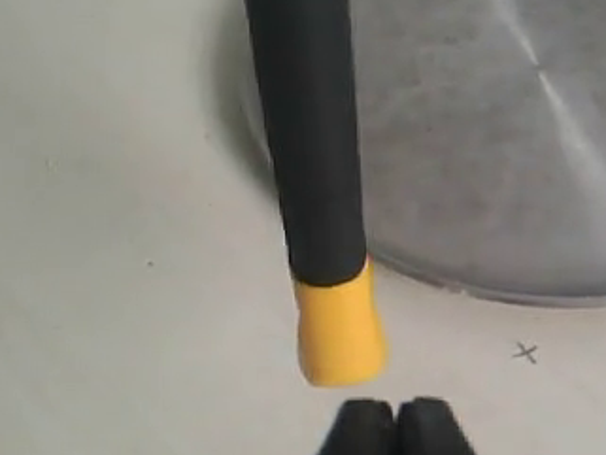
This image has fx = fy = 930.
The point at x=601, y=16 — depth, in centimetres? 42 cm.
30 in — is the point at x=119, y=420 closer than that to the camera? Yes.
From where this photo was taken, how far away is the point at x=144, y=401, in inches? 13 in.
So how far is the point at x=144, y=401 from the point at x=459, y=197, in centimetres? 14 cm.
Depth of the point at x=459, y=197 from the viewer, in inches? 15 in.
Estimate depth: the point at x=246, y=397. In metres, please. 0.33 m.
